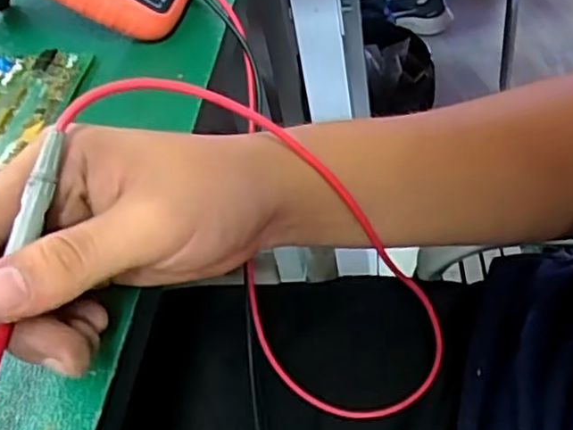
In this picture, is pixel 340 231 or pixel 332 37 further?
pixel 332 37

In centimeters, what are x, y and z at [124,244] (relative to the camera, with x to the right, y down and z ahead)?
(-5.1, 0.9, 22.8)

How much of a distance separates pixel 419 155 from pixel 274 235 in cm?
7.4

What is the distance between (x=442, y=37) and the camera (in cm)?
156.1

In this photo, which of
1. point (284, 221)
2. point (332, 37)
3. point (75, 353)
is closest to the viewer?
point (75, 353)

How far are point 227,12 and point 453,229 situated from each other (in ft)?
0.652

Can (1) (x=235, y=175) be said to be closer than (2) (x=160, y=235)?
No

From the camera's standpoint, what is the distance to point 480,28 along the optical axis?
1.535m

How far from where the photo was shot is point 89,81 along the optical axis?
0.404 m

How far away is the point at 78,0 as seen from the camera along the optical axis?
1.278 feet

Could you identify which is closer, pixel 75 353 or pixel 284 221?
pixel 75 353

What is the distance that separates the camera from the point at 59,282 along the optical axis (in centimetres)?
22.0

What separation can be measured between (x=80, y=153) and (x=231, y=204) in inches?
2.18

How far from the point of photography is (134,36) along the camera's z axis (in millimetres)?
406

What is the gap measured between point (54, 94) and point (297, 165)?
0.179 meters

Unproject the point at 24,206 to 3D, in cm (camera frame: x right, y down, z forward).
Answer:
(-8.4, -0.4, 23.2)

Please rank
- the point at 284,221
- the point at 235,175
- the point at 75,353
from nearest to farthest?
1. the point at 75,353
2. the point at 235,175
3. the point at 284,221

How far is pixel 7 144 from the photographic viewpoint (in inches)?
14.31

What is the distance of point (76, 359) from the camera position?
232mm

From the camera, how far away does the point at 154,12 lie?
1.296ft

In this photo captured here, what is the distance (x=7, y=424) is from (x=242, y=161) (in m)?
0.124

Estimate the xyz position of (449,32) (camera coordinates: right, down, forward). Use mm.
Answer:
(392, -438, 1547)

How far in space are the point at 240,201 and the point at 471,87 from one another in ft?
4.955
